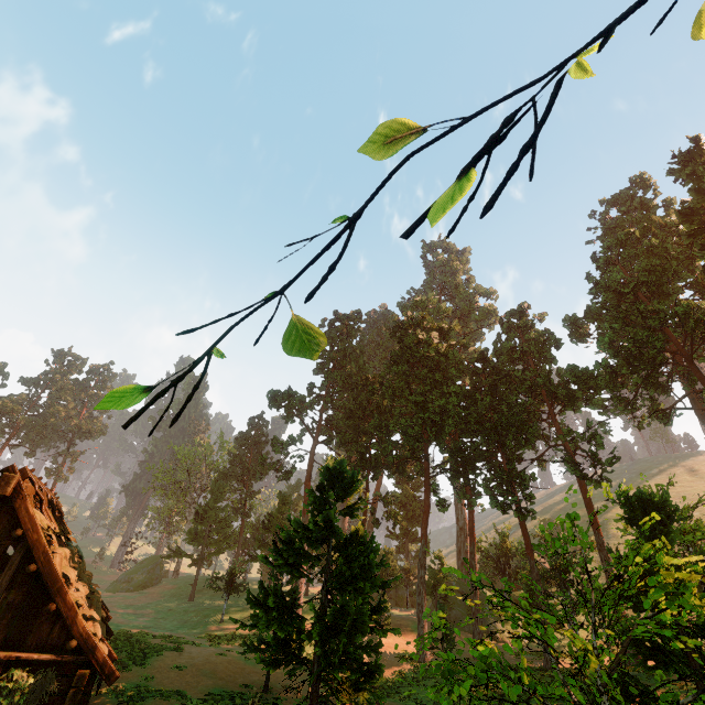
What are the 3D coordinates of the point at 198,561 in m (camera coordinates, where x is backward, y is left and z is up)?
(-44.31, 19.32, -26.24)

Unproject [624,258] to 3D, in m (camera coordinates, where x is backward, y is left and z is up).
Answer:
(-31.02, -23.89, 8.29)

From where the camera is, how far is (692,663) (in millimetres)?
10250

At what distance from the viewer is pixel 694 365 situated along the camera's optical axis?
25.3 meters

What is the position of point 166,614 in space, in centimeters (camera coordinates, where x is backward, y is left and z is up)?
(-3716, 1957, -2758)

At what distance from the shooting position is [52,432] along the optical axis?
2544 inches

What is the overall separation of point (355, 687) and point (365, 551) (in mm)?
3740

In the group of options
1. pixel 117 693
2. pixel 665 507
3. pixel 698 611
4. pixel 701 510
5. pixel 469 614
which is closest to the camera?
pixel 698 611

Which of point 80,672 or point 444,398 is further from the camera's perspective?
point 444,398

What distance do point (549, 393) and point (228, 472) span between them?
43.5 m

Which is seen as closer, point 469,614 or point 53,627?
point 53,627

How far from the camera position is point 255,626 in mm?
9891

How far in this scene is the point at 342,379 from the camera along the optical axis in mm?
44938

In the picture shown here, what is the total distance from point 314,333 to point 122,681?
25.1 metres

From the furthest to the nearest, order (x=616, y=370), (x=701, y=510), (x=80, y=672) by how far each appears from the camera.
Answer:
(x=701, y=510)
(x=616, y=370)
(x=80, y=672)

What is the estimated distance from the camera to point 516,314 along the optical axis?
1501 inches

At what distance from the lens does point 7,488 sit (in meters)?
10.1

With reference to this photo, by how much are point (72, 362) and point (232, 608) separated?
195ft

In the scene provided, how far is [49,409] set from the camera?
6475cm

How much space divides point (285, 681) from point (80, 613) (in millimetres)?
16303

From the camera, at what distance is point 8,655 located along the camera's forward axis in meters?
9.12

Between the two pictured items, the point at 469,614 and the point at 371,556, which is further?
the point at 469,614

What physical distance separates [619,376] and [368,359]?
40731 millimetres
